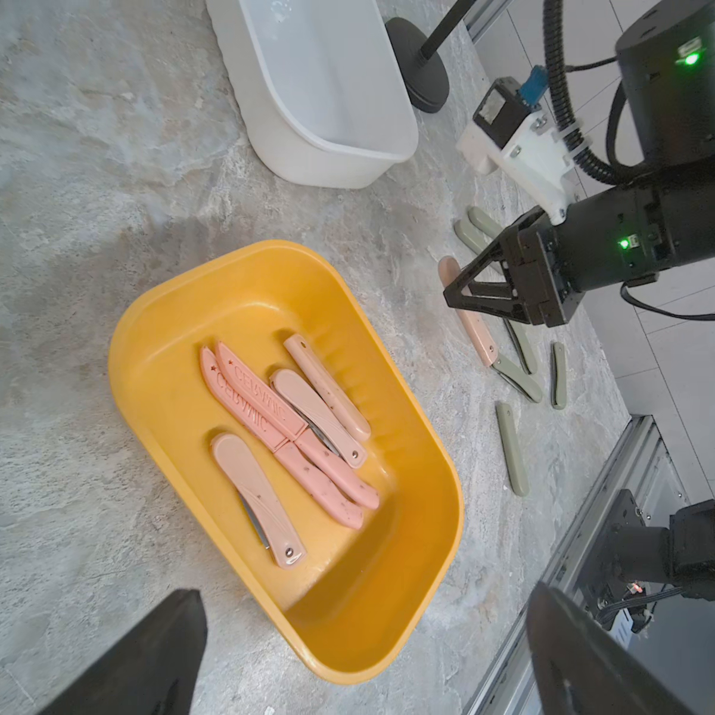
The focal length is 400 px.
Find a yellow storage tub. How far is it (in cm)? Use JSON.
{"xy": [347, 604], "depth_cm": 28.3}
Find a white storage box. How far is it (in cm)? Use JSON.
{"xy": [307, 53], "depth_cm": 41.3}
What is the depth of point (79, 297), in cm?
24.1
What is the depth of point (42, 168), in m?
0.244
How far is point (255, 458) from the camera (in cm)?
27.6
